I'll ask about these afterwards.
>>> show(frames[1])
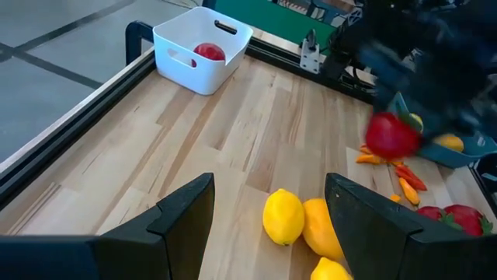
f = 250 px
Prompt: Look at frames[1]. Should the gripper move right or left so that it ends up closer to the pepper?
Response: right

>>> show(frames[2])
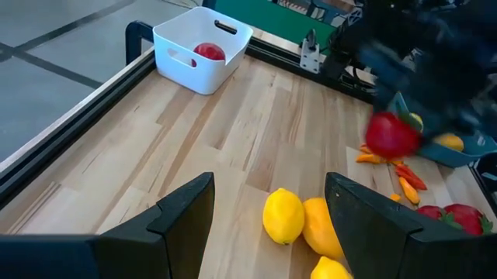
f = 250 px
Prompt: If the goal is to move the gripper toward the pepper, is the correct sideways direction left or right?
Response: right

